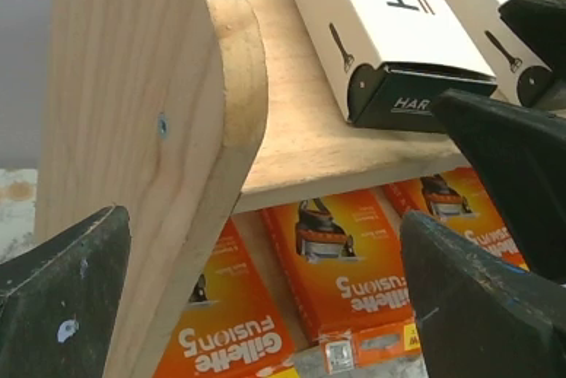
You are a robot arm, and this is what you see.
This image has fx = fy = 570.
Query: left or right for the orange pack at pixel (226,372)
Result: left
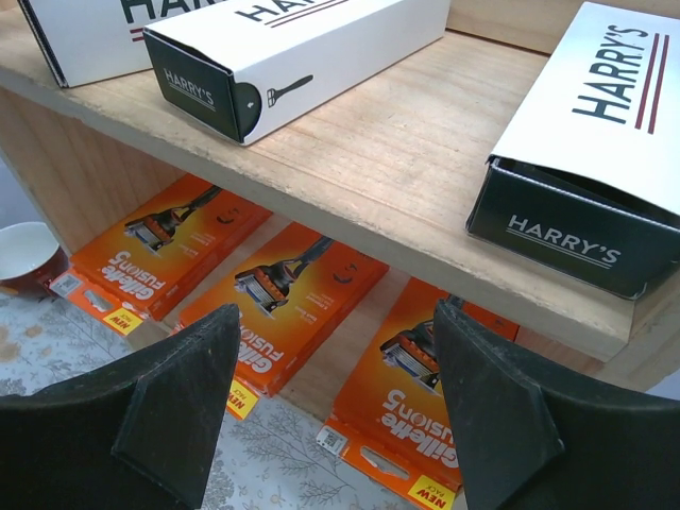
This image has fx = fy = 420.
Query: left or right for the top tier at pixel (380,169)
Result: right
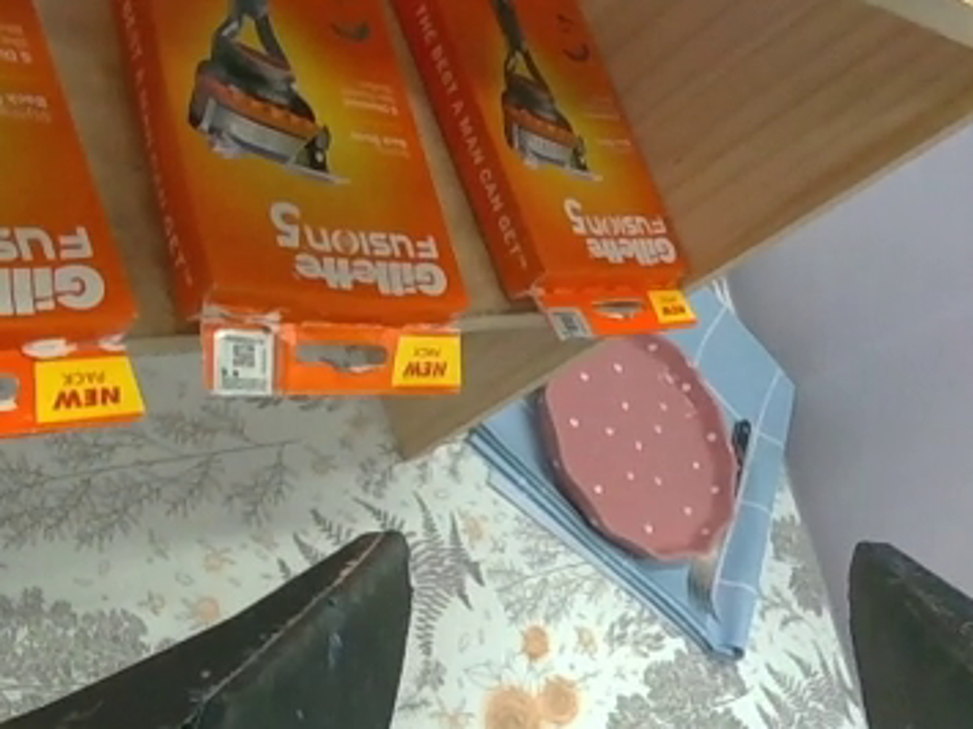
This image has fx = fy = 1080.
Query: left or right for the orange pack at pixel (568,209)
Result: left
